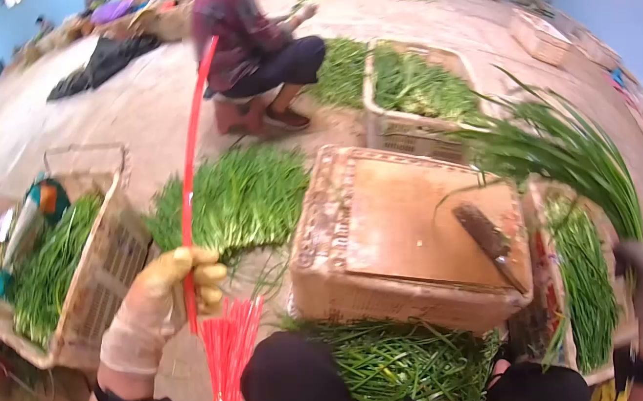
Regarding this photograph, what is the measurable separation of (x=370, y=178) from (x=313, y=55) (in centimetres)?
71.8

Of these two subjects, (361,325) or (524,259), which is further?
(361,325)

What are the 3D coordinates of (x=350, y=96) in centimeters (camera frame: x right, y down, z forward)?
(15.7, -56.7, 155.8)

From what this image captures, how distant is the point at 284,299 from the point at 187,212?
70.2 cm

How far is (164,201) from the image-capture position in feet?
3.53

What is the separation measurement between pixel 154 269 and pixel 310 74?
115.5 cm

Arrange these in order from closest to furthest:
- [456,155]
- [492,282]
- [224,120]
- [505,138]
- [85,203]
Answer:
[505,138], [492,282], [85,203], [456,155], [224,120]

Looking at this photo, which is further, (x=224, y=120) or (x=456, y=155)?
(x=224, y=120)

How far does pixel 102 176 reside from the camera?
0.84 metres

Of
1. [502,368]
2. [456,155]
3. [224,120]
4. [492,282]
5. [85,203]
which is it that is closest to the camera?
[492,282]

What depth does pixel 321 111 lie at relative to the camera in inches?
59.26

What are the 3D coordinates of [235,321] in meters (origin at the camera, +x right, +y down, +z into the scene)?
(-0.277, 0.389, 0.885)

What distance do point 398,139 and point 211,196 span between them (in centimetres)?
73.5

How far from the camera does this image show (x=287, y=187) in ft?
3.81

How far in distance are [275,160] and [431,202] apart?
2.542 ft

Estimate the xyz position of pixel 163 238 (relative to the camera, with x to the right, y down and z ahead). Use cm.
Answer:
(-61.4, 13.9, 105.4)

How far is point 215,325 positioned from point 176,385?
0.845 ft

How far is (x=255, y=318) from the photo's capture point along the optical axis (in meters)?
0.89

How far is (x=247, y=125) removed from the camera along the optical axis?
53.82 inches

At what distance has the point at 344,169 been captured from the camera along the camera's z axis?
789 millimetres

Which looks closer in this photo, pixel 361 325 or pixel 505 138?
pixel 505 138

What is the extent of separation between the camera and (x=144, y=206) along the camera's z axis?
115.5 cm

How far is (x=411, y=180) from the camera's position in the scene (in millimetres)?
739
